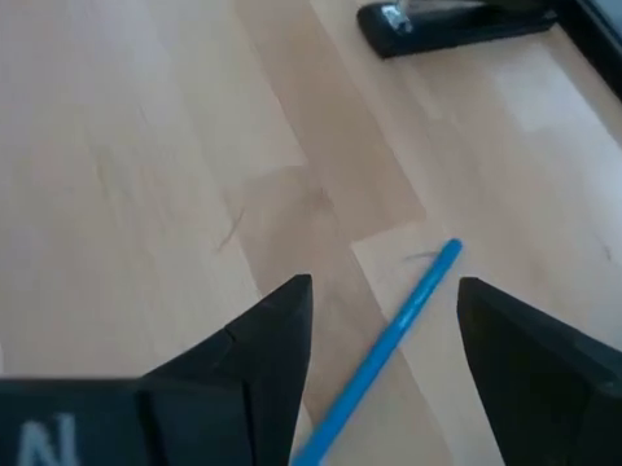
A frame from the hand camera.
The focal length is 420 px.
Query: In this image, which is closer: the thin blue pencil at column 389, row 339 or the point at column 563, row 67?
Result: The thin blue pencil at column 389, row 339.
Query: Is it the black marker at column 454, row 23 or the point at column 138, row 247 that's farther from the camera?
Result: The black marker at column 454, row 23 is the more distant one.
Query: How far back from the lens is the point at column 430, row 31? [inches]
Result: The camera is 10.1 inches from the point at column 430, row 31.
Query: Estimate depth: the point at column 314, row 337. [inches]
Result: It's about 6.8 inches away.
